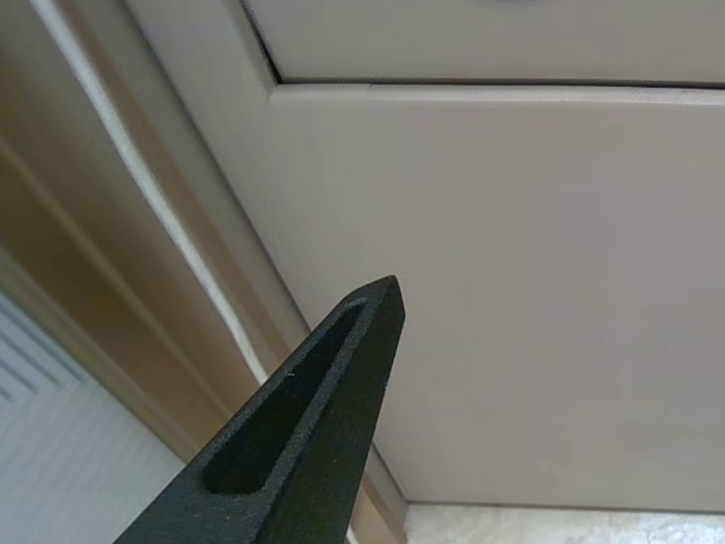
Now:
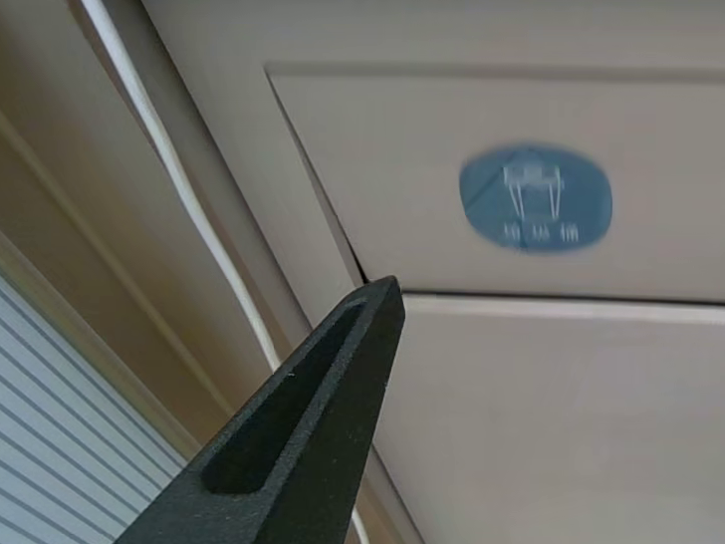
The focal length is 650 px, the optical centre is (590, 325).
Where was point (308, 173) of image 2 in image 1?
out of view
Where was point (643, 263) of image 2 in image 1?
[655, 17]
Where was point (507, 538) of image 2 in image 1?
[490, 470]
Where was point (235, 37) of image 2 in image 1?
out of view
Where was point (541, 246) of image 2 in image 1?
out of view
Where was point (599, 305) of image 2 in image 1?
[593, 94]
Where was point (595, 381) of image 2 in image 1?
[590, 223]
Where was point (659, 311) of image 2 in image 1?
[677, 99]
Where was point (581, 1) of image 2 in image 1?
out of view
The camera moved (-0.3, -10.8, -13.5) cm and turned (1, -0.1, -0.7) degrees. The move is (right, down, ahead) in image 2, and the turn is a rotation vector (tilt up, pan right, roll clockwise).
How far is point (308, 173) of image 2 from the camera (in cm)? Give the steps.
In image 1: out of view, so can't triangulate
Depth ≈ 40.5 cm
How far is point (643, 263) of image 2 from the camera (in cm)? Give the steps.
In image 1: (655, 17)
Lens distortion: small
Corrected for the turn = (655, 17) rotated by (-1, 0.1, 0.7) degrees = (659, 32)
Shift in y = 32 - 263 = -231 px
Pixels from centre = 32 - 325 = -293 px
Depth = (focal length * move down - pixels from centre * move ahead) / shift = (650 * (-10.8) - (-293) * (-13.5)) / (-231) = (-7020 - 3955.5) / (-231) = -10975.5 / (-231) = 47.5 cm
